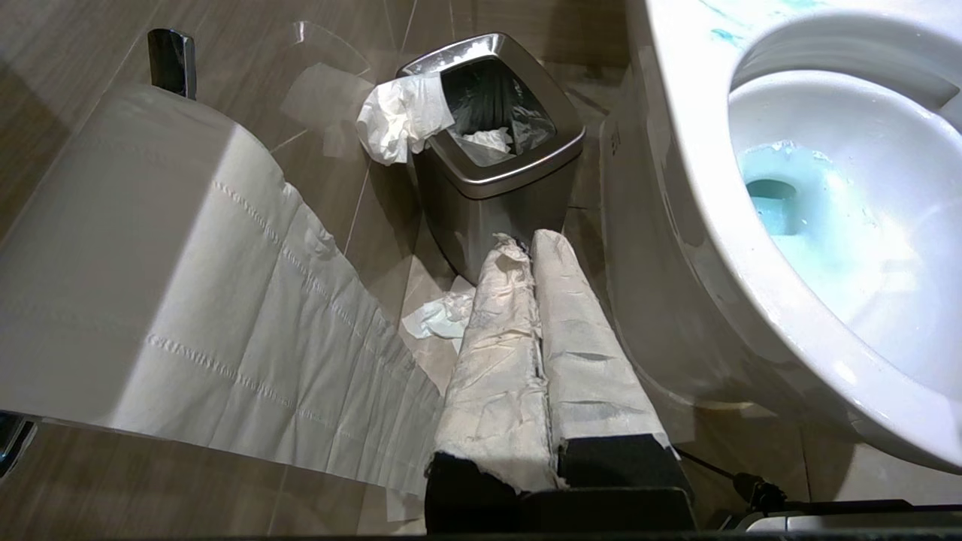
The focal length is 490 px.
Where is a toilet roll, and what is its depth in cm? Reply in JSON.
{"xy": [198, 333], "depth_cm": 15.4}
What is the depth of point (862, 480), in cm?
64.7
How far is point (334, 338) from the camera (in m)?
0.247
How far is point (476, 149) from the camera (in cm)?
60.4
